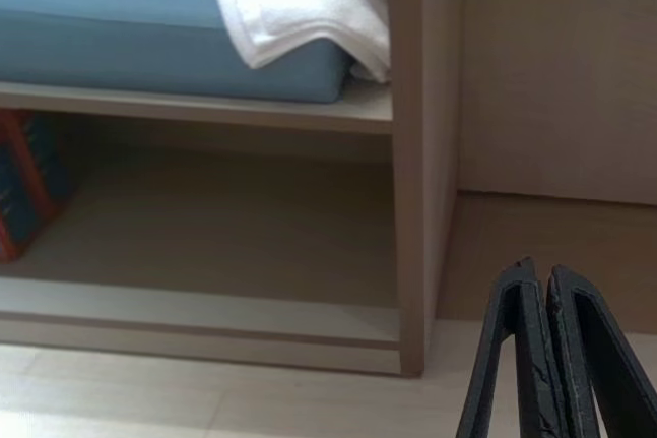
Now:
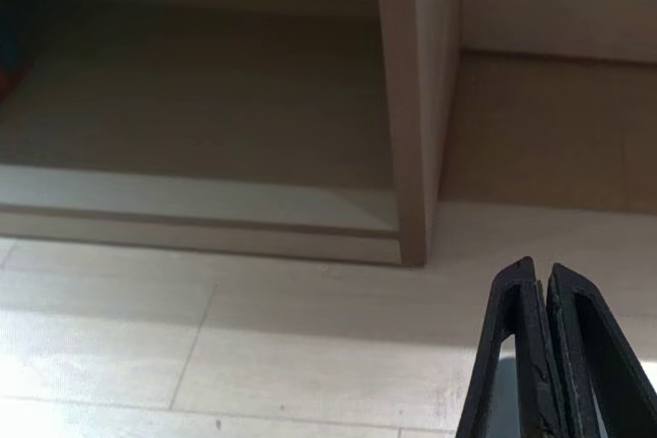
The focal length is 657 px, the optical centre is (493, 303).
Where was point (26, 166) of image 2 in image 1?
[61, 281]
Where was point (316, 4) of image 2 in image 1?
[331, 150]
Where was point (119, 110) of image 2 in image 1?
[149, 235]
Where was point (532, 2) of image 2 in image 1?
[521, 151]
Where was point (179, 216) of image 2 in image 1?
[197, 327]
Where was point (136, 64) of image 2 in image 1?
[168, 197]
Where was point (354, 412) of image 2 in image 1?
out of view
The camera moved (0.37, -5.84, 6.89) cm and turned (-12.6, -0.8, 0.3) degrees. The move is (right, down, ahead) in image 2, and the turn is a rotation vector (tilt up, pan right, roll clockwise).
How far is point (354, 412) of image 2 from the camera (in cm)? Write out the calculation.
Match in image 1: out of view, so can't triangulate
Estimated depth ≈ 82.2 cm
